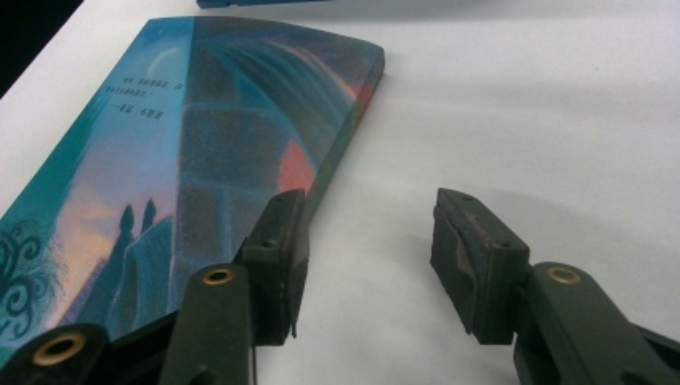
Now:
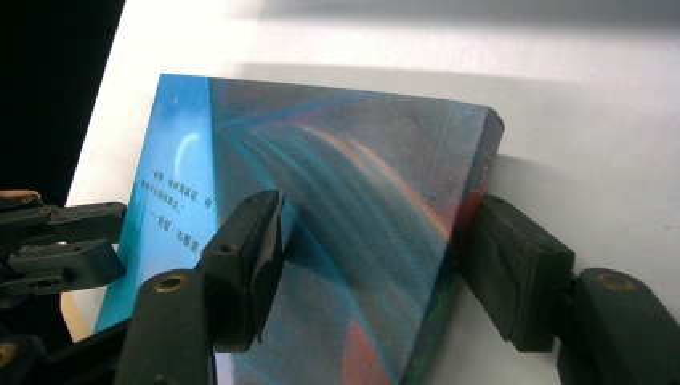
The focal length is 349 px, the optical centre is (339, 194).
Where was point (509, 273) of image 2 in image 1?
on the gripper
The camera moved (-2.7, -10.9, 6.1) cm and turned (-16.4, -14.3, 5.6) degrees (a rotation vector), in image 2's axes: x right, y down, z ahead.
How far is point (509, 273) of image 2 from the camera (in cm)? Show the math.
Same point in image 1: it moves with the camera, so can't triangulate
Depth by eye ≈ 6.8 cm
